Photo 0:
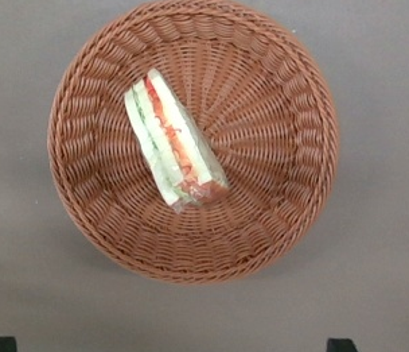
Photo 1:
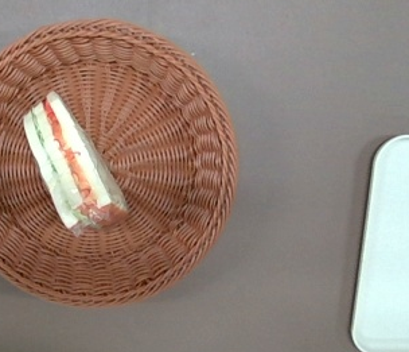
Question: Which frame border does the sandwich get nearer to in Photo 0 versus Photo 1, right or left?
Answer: Right

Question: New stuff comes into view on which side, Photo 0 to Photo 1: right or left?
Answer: Right

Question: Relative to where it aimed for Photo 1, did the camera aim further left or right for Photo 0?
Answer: Left

